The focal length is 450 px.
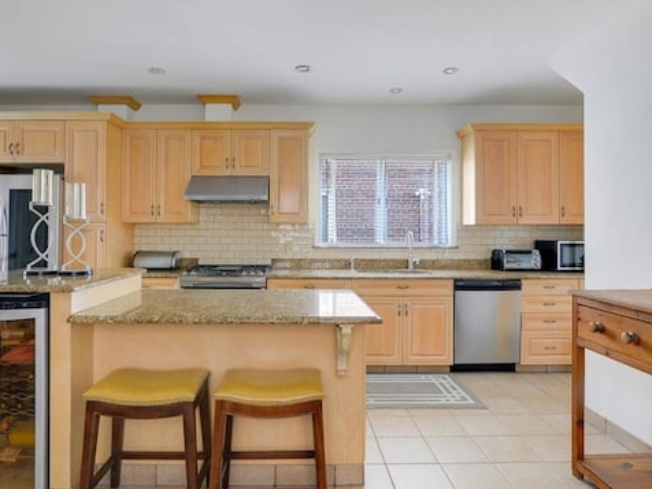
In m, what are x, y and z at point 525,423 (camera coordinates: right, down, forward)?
(1.33, 1.20, 3.12)

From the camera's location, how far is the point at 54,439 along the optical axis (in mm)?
1975

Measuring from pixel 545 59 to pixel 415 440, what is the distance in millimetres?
2909

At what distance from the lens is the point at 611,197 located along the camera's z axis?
2.82 m

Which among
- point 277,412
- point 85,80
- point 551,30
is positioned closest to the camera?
point 277,412

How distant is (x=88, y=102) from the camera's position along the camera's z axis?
14.3ft

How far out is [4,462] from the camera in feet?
6.80

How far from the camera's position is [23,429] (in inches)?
81.6

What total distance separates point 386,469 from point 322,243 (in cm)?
256

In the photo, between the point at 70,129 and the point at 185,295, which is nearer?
the point at 185,295

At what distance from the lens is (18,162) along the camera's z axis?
3.90 meters

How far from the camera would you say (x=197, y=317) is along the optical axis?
6.35ft

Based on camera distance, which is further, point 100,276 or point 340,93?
point 340,93

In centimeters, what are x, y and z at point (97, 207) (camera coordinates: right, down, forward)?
(-207, -34, 392)

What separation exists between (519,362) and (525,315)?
16.9 inches

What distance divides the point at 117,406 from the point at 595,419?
9.49 feet

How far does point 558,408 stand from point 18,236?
4.58 metres

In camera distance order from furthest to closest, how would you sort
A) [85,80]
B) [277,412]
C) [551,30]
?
[85,80], [551,30], [277,412]

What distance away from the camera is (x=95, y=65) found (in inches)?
134

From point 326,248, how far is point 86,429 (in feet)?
10.3

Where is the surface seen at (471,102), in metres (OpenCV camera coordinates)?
(1.47, -1.45, 4.58)

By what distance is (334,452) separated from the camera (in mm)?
2258
